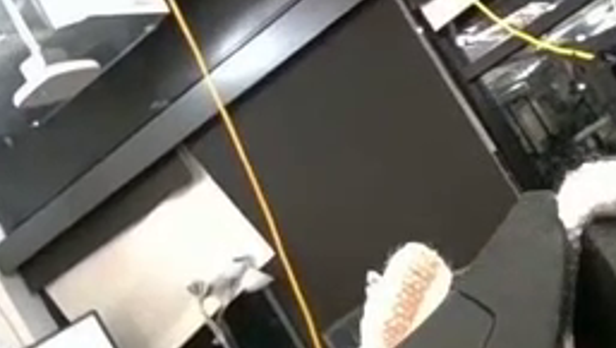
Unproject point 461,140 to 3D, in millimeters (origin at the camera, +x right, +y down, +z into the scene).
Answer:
(601, -129, 3002)

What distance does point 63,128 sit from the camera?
3.693 m

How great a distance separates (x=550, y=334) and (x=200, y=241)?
3.510 m

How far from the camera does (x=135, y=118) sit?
11.666 ft

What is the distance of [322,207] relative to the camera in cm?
326.5

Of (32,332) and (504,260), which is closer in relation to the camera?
(504,260)

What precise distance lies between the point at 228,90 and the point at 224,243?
2.147 feet

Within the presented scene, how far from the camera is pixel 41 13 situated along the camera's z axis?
2696 millimetres

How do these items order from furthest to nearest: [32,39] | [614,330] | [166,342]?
[166,342] > [32,39] > [614,330]

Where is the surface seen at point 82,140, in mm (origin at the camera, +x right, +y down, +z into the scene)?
(-944, -156, 3663)

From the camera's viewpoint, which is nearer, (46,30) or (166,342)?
(46,30)

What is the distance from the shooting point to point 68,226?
12.299 ft

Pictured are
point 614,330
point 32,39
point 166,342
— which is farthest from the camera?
point 166,342

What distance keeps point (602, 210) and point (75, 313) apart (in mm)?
3883

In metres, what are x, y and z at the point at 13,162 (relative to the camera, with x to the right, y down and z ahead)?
(-1.265, -0.067, 3.807)

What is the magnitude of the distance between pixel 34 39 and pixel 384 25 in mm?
1234

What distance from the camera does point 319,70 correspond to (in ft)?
10.538

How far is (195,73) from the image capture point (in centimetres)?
343.0

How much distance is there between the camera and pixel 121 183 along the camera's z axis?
11.896 ft

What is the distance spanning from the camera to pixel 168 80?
3.478 metres

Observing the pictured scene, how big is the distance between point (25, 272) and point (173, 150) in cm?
93.5

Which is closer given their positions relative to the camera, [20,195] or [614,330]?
[614,330]

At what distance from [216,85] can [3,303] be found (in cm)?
137.9
